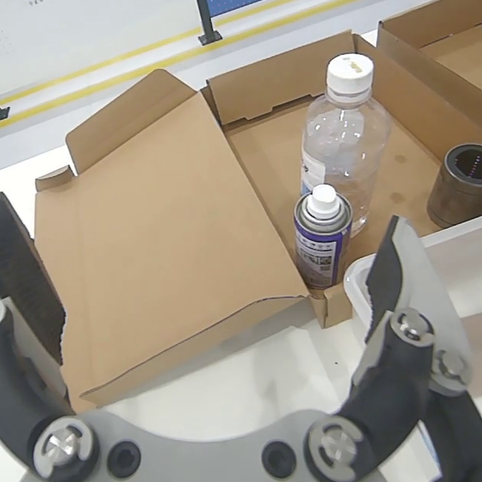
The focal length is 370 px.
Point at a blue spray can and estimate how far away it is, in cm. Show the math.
Position in the image: (323, 236)
Endpoints: (295, 238), (350, 234)
Apparent size = √((350 − 295)² + (238 − 234)²) = 55 px
True size ≈ 4.2 cm
Distance from the camera = focal length × true size ÷ apparent size = 370 × 4.2 ÷ 55 = 28.3 cm
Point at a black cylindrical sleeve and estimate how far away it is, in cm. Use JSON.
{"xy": [467, 185], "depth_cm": 30.2}
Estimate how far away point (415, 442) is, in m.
0.257
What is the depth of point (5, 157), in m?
2.090
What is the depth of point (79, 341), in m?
0.358
